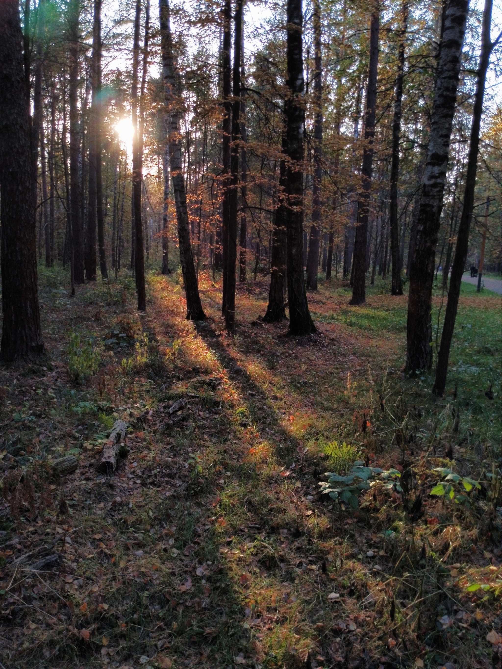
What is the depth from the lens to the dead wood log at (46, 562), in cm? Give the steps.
Edges: (29, 568), (62, 555)
True size across the line of sight ≈ 28.4 cm
Size in pixels = sqrt((62 - 29)^2 + (568 - 555)^2) = 35 px
Focal length ≈ 400 px
Depth = focal length * true size / size in pixels = 400 * 28.4 / 35 = 324.6 cm
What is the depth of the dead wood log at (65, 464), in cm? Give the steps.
Edges: (51, 470), (77, 461)
True size across the line of sight ≈ 30.4 cm
Size in pixels = sqrt((77 - 51)^2 + (470 - 461)^2) = 28 px
Depth = focal length * true size / size in pixels = 400 * 30.4 / 28 = 434.3 cm
